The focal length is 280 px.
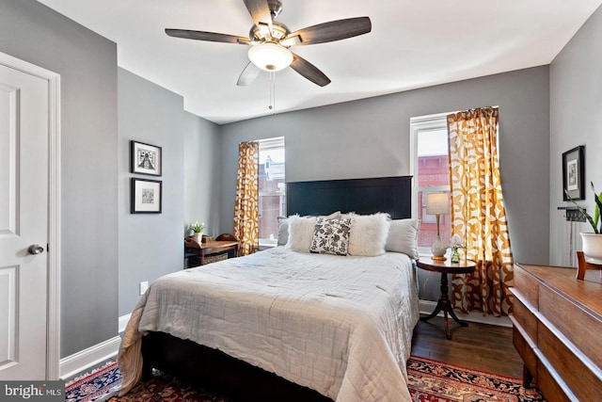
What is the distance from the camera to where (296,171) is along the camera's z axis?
13.2 feet

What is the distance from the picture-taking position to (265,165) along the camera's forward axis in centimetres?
443

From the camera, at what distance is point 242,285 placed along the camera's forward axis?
67.0 inches

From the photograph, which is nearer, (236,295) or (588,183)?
(236,295)

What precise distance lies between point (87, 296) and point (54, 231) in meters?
0.60

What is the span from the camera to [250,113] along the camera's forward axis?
4137 mm

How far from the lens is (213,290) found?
168 cm

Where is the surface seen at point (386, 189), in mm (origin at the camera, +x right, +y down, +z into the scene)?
(1027, -136, 3340)

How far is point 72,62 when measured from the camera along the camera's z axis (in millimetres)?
2109

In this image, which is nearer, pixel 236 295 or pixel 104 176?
pixel 236 295

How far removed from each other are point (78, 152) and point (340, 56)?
2.34 m

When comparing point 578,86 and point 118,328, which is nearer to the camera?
point 578,86

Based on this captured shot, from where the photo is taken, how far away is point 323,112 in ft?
12.6

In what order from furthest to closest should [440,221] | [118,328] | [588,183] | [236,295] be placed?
[440,221]
[118,328]
[588,183]
[236,295]

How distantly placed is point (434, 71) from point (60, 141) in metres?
3.32

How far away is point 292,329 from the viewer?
4.49 ft

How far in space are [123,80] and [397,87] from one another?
294 cm

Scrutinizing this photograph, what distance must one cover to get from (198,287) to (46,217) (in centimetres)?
122

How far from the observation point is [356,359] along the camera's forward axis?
1.18m

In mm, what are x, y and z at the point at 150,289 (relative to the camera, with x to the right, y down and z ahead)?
(-1033, 605, 1895)

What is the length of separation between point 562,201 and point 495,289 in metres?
1.02

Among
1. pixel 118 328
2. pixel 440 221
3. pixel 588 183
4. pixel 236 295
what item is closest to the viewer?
pixel 236 295

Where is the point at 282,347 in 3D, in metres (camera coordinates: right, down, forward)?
(-0.09, 0.74, 1.39)
